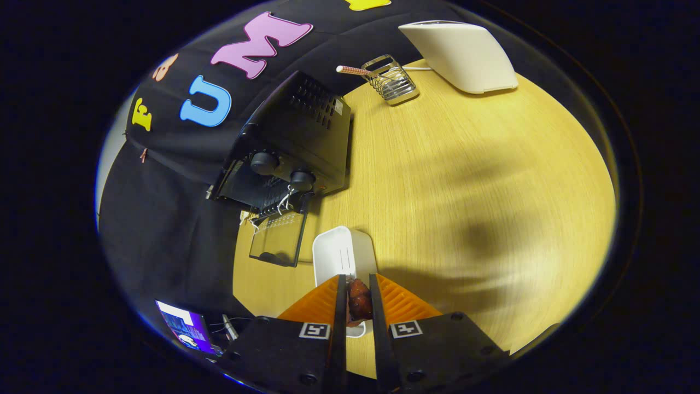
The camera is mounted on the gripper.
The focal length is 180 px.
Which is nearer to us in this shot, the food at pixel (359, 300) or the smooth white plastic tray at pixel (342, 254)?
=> The food.
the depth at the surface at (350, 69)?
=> 21.7 centimetres.
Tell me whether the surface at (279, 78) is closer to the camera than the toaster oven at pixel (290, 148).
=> No.
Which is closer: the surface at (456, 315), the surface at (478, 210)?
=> The surface at (456, 315).
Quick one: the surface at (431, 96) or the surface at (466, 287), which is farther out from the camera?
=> The surface at (431, 96).
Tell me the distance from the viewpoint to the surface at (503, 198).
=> 14.5 centimetres.
